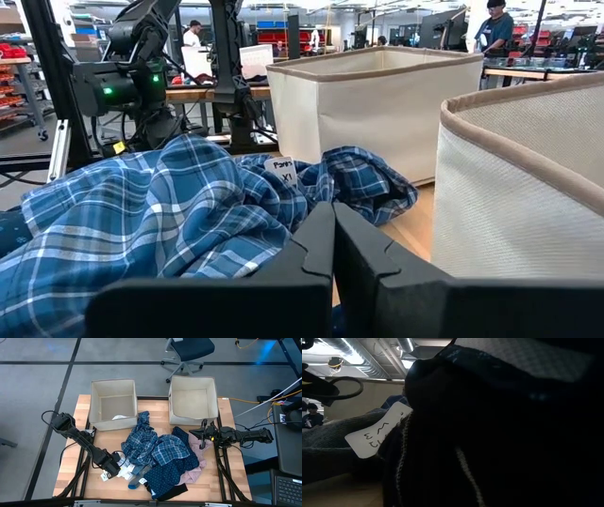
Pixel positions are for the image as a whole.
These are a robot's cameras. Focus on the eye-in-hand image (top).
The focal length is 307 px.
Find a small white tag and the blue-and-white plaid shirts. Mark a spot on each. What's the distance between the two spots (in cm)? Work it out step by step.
Small white tag: at (281, 173), depth ≈ 34.4 cm
Blue-and-white plaid shirts: at (161, 226), depth ≈ 19.4 cm
Difference in the image plane ≈ 7.3 cm
Depth difference = 34.4 - 19.4 = 15.0 cm
Straight-line distance = sqrt(difference in the image plane^2 + depth difference^2) = sqrt(7.3^2 + 15.0^2) = 16.7 cm
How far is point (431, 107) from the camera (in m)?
0.501
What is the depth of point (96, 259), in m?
0.163
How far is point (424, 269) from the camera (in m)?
0.062
